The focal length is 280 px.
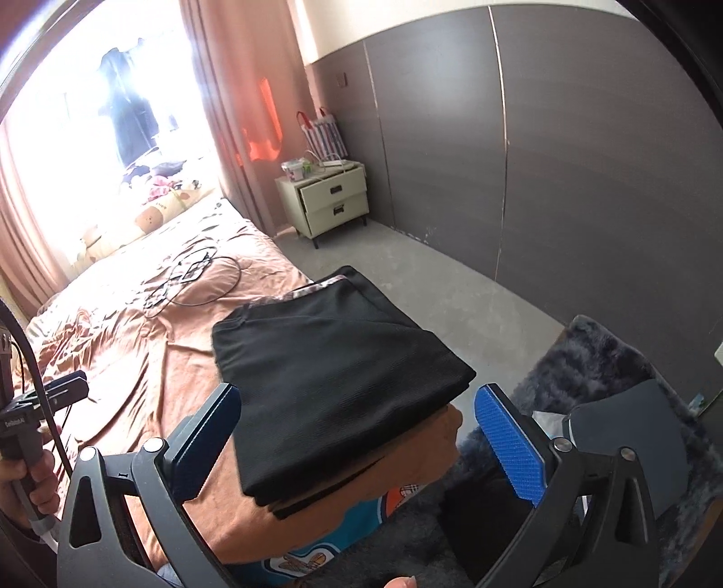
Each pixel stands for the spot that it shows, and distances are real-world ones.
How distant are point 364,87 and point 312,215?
2.922ft

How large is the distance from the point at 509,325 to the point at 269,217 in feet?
5.394

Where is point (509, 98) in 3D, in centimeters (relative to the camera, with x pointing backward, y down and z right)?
(-78.6, -83.3, 60.1)

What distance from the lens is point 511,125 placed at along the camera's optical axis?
0.866m

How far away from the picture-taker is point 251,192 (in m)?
1.734

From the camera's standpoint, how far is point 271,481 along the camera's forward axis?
272 mm

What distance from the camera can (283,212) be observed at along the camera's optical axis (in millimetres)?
1947

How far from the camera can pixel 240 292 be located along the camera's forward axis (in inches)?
26.80

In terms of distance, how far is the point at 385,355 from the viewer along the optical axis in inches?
15.16

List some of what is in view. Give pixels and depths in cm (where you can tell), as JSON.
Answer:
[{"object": "cream nightstand", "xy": [330, 198], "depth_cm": 170.3}, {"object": "dark fluffy rug", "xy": [601, 362]}, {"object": "dark flat cushion", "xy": [633, 434]}]

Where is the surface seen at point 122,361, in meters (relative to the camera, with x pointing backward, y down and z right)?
(-0.569, 0.148, -0.647)

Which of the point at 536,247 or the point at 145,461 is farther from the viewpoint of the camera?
the point at 536,247

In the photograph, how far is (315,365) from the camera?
39.9 centimetres

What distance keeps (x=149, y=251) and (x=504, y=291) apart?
1707 mm

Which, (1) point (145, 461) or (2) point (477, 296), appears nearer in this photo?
(1) point (145, 461)

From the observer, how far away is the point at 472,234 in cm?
136.5

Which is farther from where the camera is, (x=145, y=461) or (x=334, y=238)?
(x=334, y=238)

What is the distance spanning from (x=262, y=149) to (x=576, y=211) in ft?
6.094
